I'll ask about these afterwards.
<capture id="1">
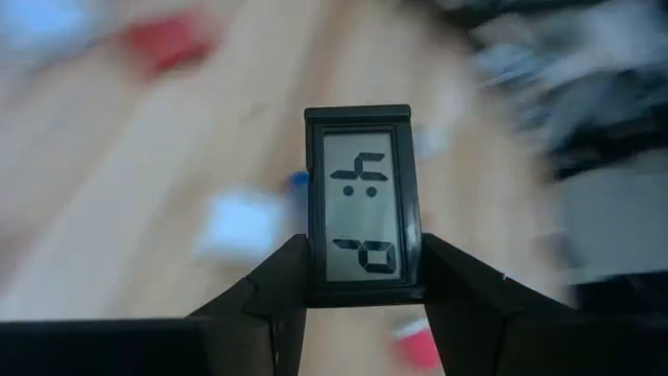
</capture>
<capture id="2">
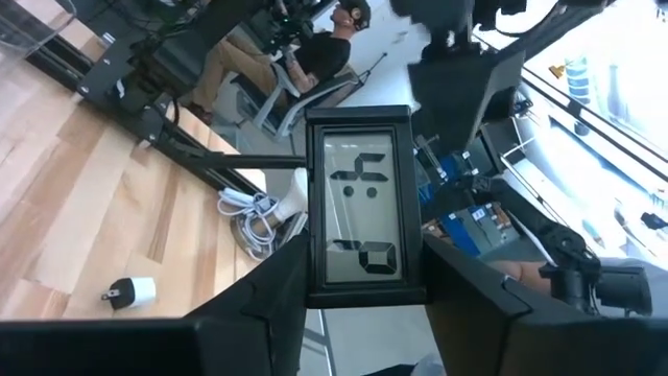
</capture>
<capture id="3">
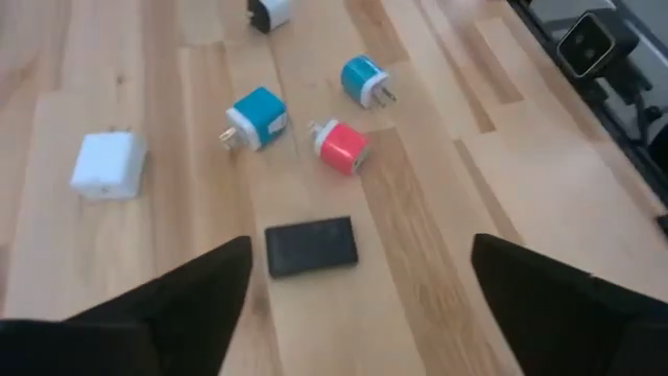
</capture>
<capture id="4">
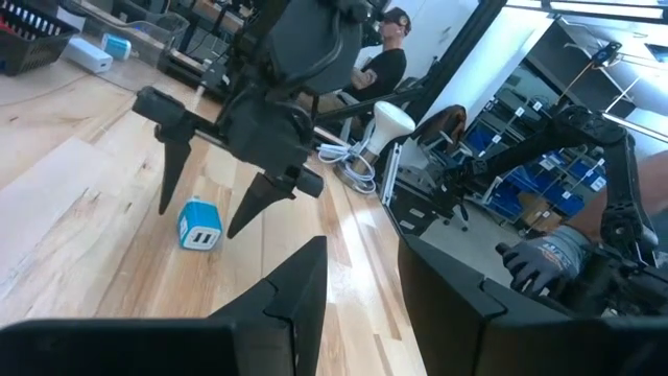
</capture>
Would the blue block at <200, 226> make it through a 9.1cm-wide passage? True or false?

true

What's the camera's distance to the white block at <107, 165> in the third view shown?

about 24.8cm

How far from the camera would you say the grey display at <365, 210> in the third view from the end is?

about 10.5cm

